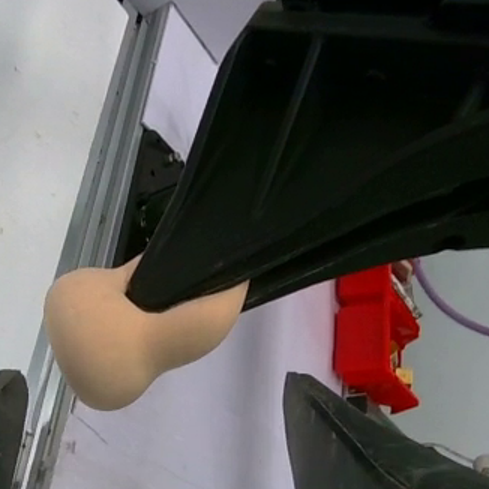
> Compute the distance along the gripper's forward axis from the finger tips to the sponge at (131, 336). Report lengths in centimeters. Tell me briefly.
0.7 centimeters from the fingertips.
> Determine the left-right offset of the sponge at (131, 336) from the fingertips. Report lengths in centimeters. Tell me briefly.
My estimate is 0.5 centimeters to the left.
